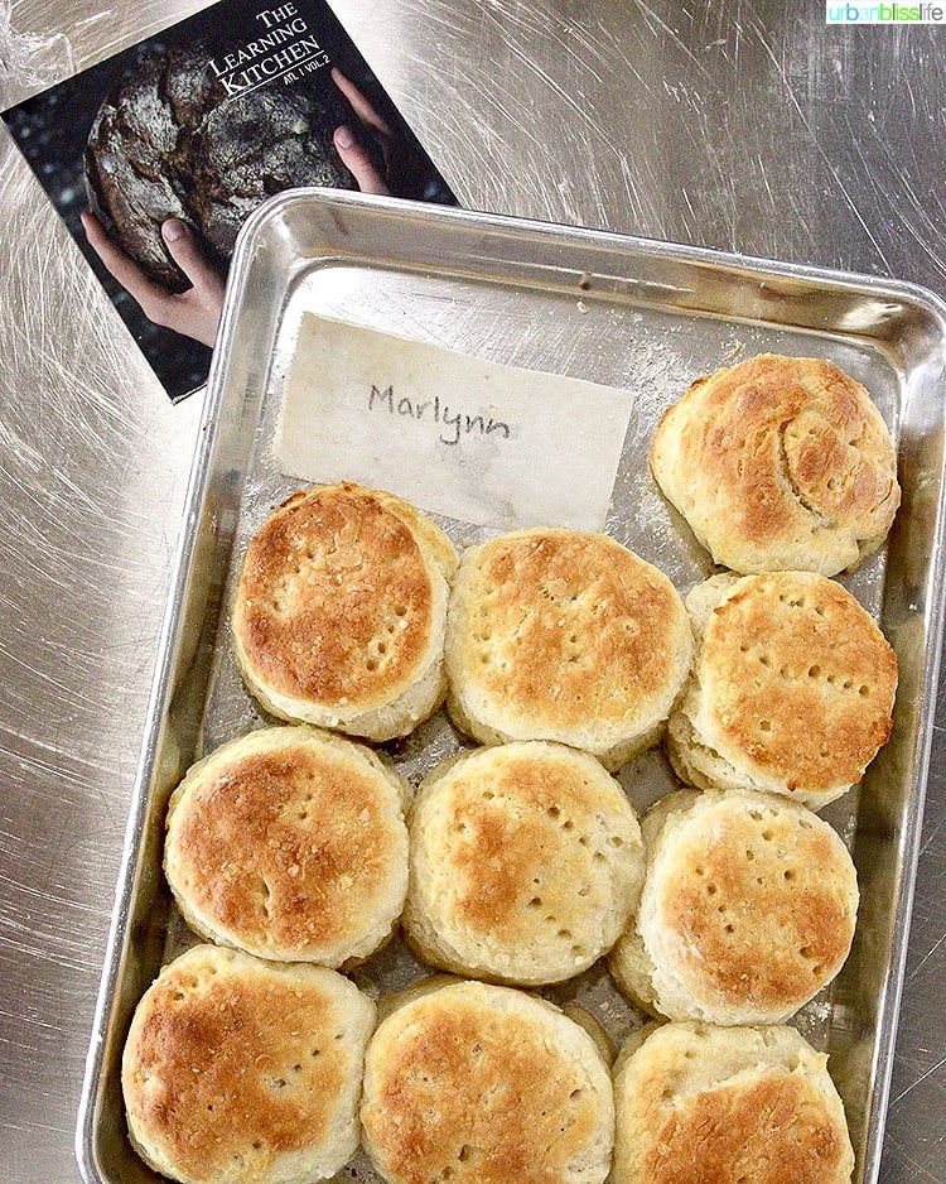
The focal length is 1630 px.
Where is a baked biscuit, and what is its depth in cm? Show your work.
Position in the image: (344, 611)
Edge pixels: (342, 485), (350, 732)
Size in pixels = √((350 − 342)² + (732 − 485)²) = 247 px
Real size ≈ 8.1 cm
Distance from the camera = focal length × real size / size in pixels = 1630 × 8.1 / 247 = 53.5 cm
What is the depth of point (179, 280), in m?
0.63
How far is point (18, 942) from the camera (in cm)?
59.4
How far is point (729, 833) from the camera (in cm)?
52.4
